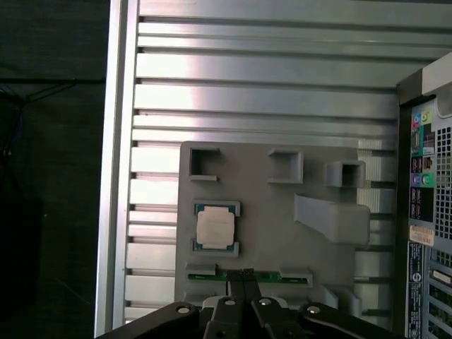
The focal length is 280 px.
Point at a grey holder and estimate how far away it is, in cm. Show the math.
Position in the image: (344, 222)
Opposite edges: (328, 239), (334, 202)
Apparent size = sqrt((334 - 328)**2 + (239 - 202)**2) = 37 px
Actual size ~ 2.7 cm
Depth = focal length * actual size / apparent size = 280 * 2.7 / 37 = 20.4 cm
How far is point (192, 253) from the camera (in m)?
0.327
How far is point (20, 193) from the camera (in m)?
1.190
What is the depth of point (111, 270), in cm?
34.8
